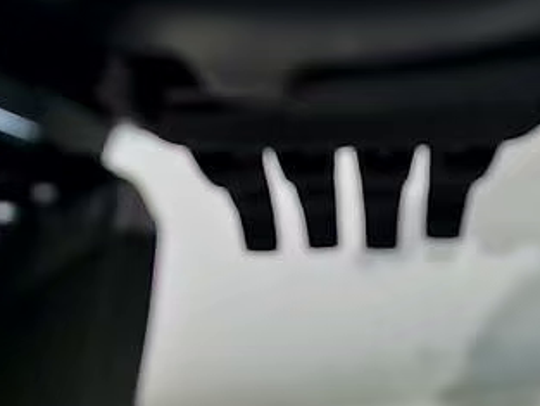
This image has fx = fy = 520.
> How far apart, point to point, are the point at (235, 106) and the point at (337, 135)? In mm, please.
~14 millimetres
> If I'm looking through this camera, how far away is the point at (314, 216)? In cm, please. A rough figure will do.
~12 centimetres
